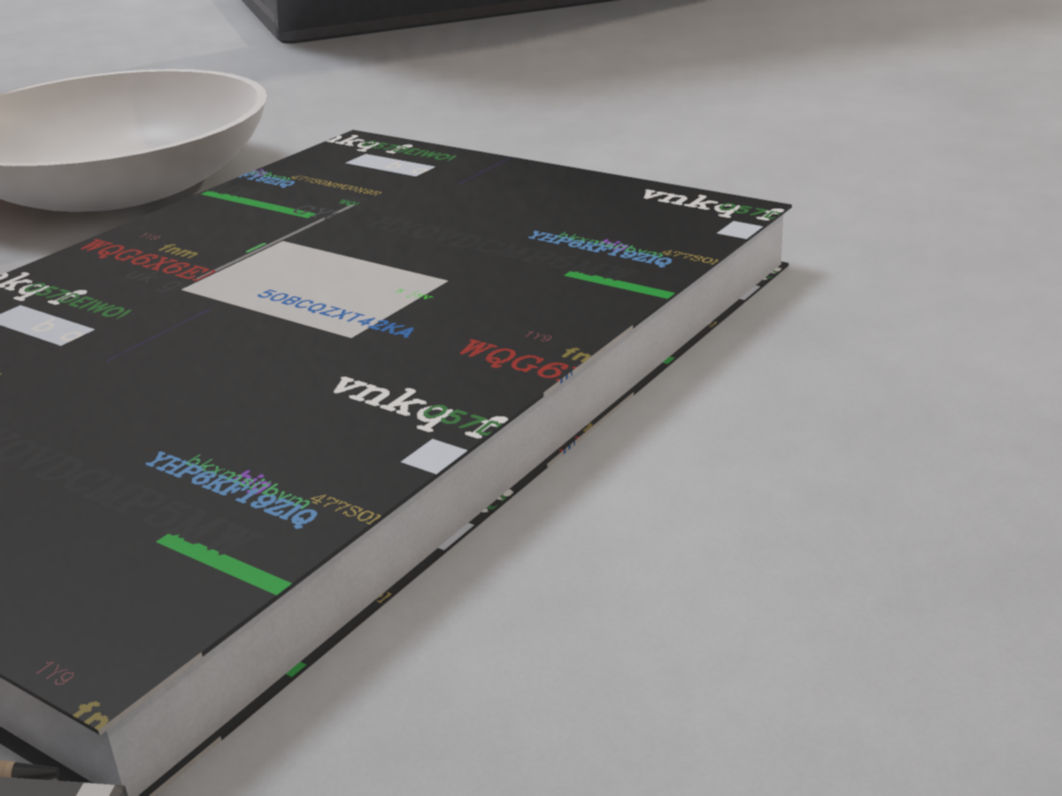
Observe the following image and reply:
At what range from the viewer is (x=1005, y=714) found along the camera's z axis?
197 mm

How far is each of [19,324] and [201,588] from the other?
0.127m

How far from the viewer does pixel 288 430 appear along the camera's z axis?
0.250 m

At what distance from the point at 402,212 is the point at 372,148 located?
0.205 feet

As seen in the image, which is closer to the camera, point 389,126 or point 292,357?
point 292,357

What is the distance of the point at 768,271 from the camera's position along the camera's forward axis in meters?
0.346

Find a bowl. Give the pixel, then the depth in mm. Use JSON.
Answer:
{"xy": [119, 128], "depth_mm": 474}

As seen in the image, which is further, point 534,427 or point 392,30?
point 392,30

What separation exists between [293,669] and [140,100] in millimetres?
327

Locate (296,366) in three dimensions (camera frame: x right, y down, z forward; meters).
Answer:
(-0.051, -0.007, 0.274)

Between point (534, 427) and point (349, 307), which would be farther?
point (349, 307)

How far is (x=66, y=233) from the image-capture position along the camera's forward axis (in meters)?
0.405

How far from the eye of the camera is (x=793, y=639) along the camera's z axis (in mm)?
215

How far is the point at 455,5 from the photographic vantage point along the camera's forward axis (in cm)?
63.8

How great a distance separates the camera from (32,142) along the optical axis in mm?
459

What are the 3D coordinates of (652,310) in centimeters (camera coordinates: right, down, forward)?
(2.8, -2.0, 29.0)

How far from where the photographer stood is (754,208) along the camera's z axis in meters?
0.343

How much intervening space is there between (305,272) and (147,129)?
19.0cm
